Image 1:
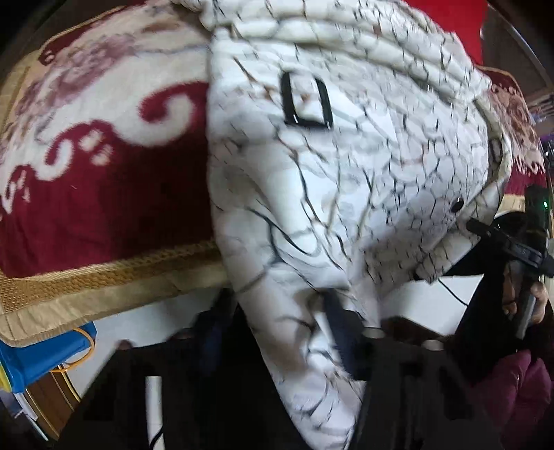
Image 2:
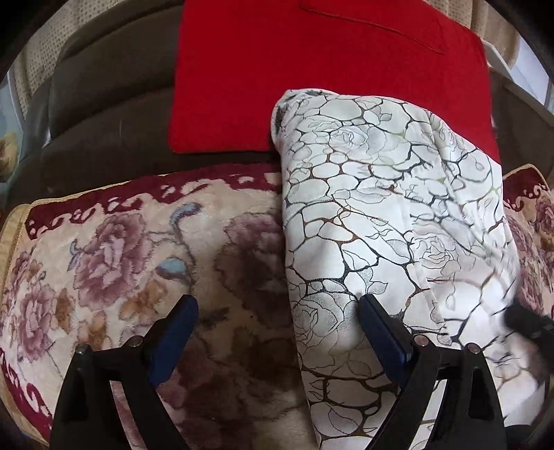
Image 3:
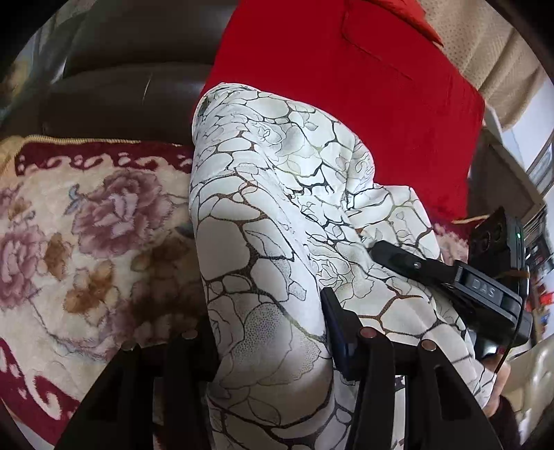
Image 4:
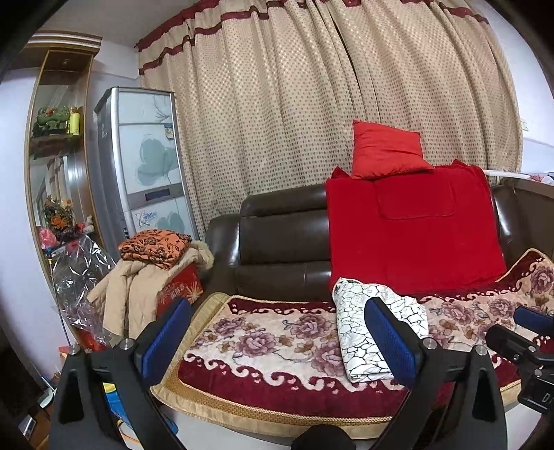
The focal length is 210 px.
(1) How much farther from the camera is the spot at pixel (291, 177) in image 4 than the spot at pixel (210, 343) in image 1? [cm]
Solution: 111.7cm
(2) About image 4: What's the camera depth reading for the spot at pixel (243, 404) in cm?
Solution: ~43.2cm
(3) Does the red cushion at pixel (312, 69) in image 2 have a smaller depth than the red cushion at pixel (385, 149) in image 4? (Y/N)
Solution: Y
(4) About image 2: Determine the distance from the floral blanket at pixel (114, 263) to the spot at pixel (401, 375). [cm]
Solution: ~28.5cm
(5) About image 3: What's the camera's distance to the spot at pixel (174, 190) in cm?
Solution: ~19.9cm
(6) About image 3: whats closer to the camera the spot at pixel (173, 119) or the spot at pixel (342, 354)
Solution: the spot at pixel (342, 354)
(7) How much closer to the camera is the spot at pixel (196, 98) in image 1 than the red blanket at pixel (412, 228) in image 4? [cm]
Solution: 70.8cm
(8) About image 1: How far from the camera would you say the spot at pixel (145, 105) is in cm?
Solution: ~8.3cm
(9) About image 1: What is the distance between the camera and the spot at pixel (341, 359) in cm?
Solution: ~6.7cm
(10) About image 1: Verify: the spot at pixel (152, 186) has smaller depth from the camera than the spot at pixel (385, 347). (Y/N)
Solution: N
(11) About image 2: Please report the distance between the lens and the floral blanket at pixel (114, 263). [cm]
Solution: ~20.2cm
